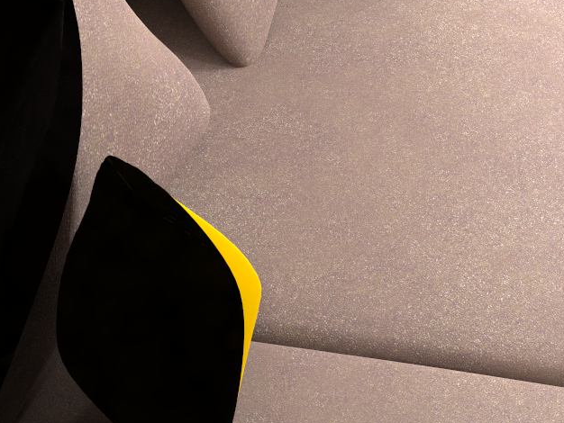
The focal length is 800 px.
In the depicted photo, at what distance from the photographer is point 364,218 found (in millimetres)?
1137

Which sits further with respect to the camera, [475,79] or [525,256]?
[475,79]

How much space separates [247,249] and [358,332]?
0.62 feet

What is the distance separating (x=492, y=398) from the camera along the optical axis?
1.00 metres

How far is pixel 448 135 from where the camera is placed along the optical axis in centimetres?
123

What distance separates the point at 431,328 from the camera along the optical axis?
3.46 ft

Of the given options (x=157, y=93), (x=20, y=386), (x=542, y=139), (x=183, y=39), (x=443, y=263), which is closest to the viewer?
(x=20, y=386)

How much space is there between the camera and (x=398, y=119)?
1.24m

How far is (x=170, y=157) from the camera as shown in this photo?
3.60ft

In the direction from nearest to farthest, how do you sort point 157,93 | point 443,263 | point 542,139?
1. point 157,93
2. point 443,263
3. point 542,139

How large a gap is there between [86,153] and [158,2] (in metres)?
0.61

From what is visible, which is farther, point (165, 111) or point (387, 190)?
point (387, 190)

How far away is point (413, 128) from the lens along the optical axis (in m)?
1.23

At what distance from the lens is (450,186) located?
3.86 ft

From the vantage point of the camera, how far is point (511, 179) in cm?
119

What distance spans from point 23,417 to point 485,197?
694 mm

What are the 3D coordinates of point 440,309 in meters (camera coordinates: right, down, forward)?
(0.21, 0.13, 1.07)

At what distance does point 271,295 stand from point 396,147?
318 mm

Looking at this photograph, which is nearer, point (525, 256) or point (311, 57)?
point (525, 256)

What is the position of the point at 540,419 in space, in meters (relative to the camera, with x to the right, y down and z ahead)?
(0.31, 0.25, 0.99)

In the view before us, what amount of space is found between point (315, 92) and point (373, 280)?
0.35 m

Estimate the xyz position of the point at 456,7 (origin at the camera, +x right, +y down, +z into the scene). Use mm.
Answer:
(313, -366, 1428)

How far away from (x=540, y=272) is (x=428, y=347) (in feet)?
0.67
